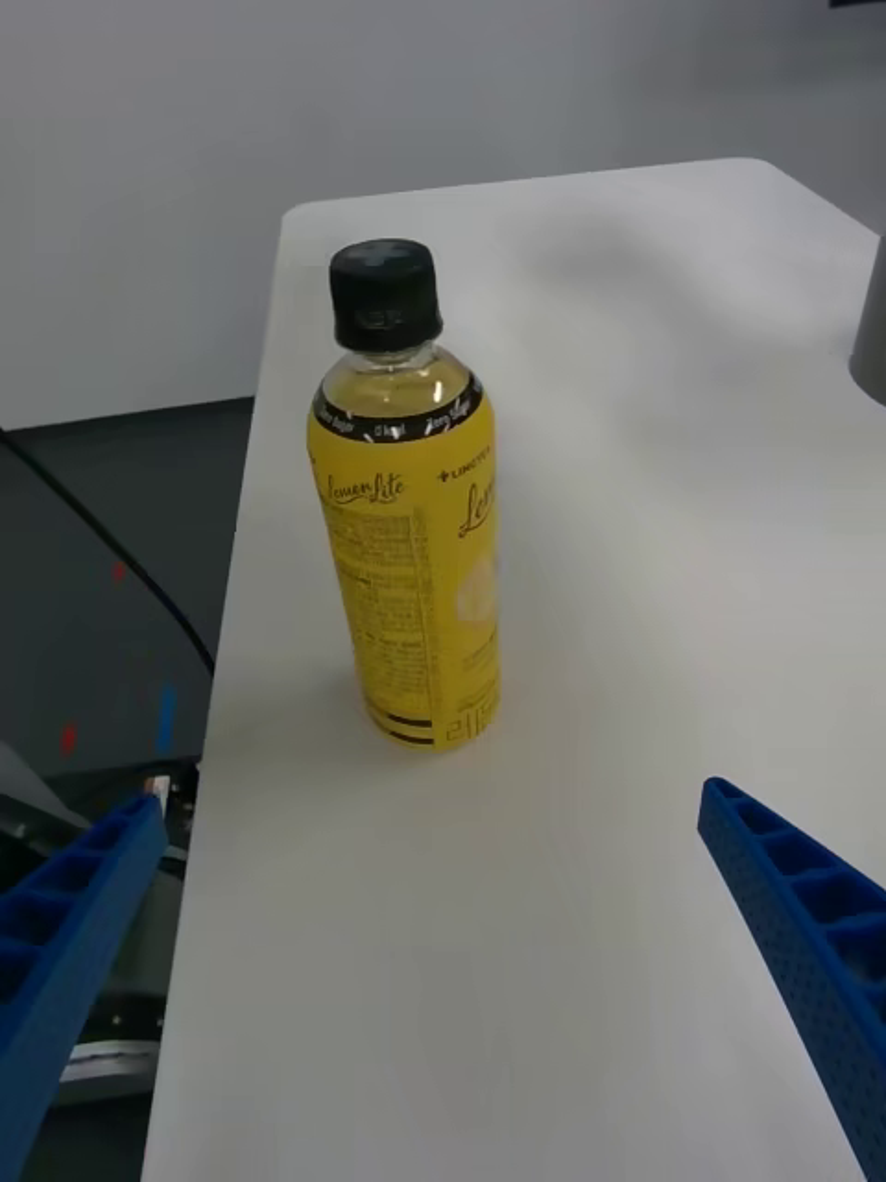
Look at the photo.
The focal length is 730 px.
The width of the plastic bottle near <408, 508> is two inches.
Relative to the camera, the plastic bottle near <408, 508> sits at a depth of nine inches.
